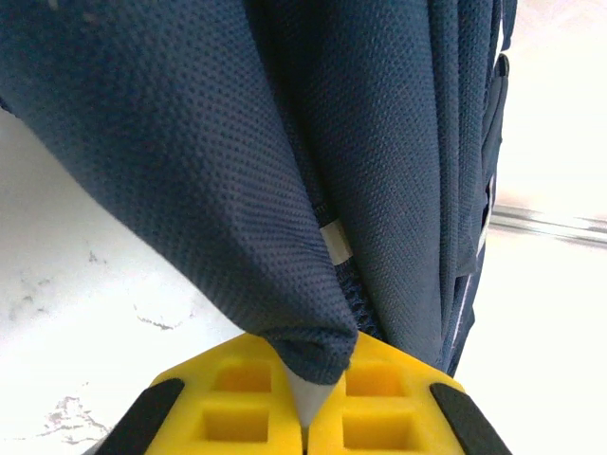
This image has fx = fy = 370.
the point at (548, 144) vs the point at (262, 389) nearer: The point at (262, 389).
viewer distance to the point at (561, 245): 64.1 cm.
the point at (40, 196) depth (from camera): 9.5 cm.
